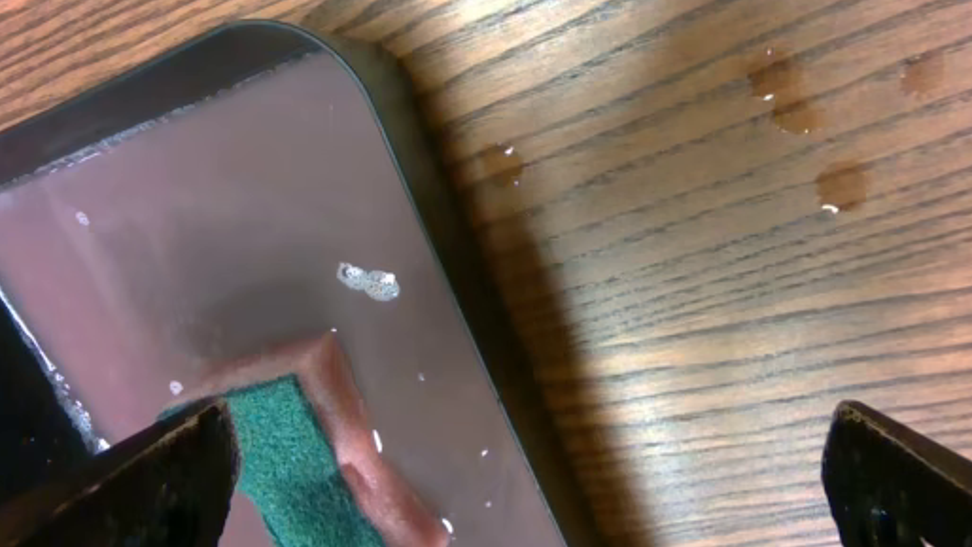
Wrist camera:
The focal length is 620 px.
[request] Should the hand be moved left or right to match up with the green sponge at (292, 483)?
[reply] left
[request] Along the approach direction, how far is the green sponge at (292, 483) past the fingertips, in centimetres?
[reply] 7.6
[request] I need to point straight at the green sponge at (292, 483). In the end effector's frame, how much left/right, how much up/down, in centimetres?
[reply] left by 8.0 / down by 9.8
